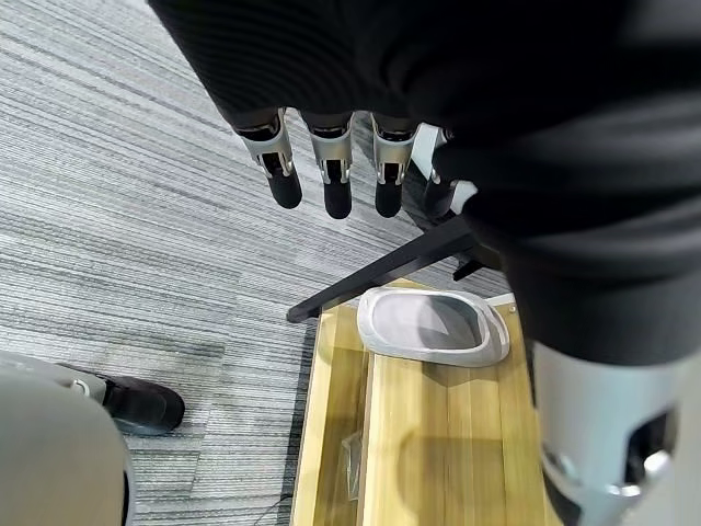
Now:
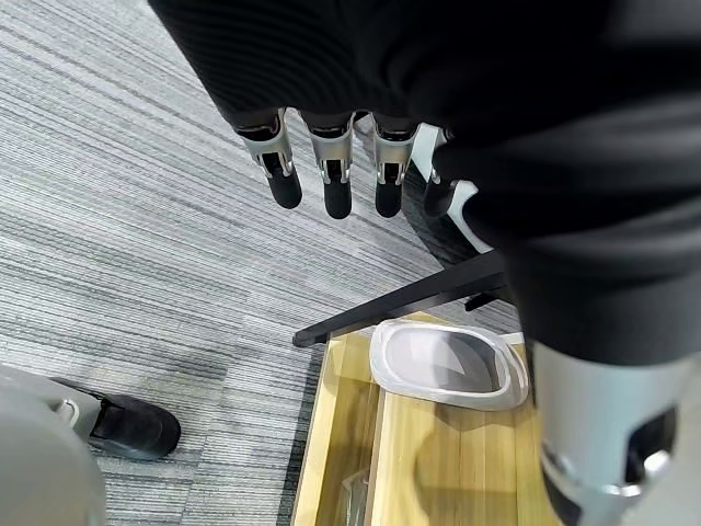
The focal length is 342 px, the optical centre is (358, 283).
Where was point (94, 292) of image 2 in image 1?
[88, 280]
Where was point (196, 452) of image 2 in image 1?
[201, 425]
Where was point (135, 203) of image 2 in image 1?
[119, 191]
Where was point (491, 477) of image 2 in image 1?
[477, 426]
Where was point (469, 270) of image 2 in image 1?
[445, 233]
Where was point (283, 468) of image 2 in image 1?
[285, 435]
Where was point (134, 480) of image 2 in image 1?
[144, 454]
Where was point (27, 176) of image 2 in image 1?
[9, 170]
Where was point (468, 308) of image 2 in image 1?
[456, 278]
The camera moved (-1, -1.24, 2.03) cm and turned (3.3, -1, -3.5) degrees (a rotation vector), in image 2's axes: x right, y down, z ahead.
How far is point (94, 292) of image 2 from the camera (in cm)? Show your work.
Same point in image 1: (88, 280)
Lens distortion: small
Corrected for the turn = (88, 280) rotated by (-3.3, 1, 3.5) degrees = (98, 284)
Shift in y = 284 - 292 = -8 px, too small to triangulate
Depth ≈ 54.0 cm
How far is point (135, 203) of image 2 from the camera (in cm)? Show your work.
Same point in image 1: (119, 191)
Lens distortion: small
Corrected for the turn = (119, 191) rotated by (-3.3, 1, 3.5) degrees = (136, 199)
Shift in y = 199 - 203 = -4 px, too small to triangulate
Depth ≈ 61.0 cm
